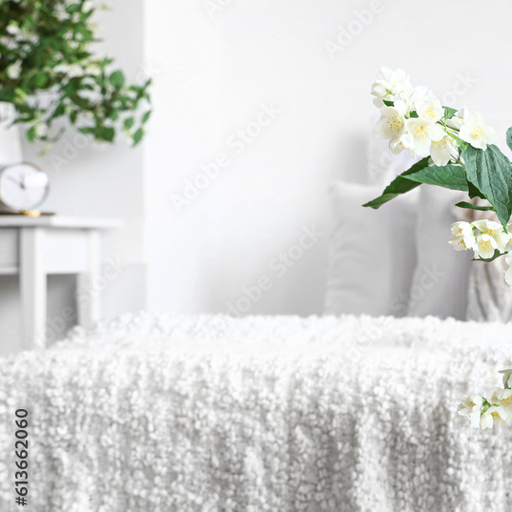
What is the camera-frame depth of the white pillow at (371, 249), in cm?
438.6
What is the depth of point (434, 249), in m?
3.89
